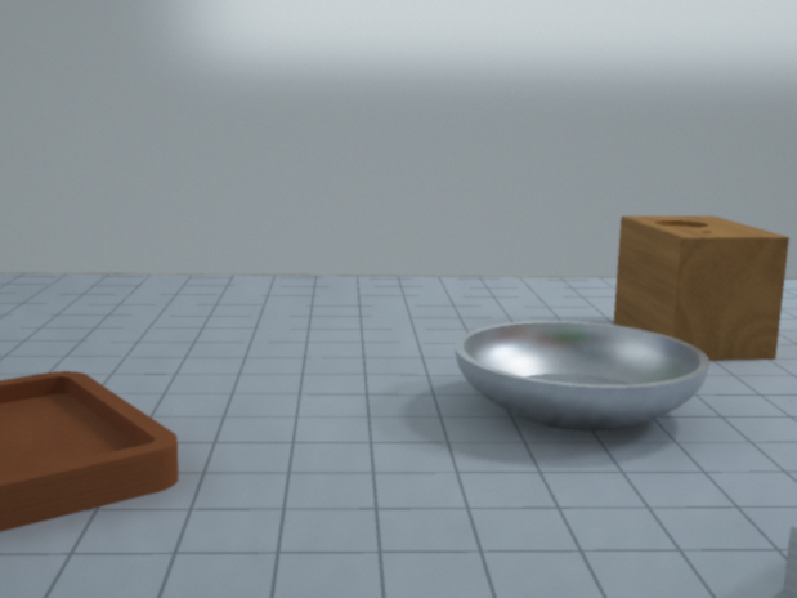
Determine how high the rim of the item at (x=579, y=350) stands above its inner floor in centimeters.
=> roughly 2.3 cm
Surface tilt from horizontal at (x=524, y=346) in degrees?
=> roughly 57 degrees
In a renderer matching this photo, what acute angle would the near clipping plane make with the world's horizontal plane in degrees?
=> roughly 78 degrees
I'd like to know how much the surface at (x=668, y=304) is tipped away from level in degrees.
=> roughly 90 degrees
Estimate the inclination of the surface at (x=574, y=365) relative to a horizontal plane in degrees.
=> roughly 36 degrees
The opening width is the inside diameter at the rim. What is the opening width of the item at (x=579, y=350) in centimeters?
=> roughly 11.0 cm
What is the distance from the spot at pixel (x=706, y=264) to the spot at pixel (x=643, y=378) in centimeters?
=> roughly 9.8 cm
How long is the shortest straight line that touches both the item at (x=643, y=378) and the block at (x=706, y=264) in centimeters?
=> roughly 5.6 cm
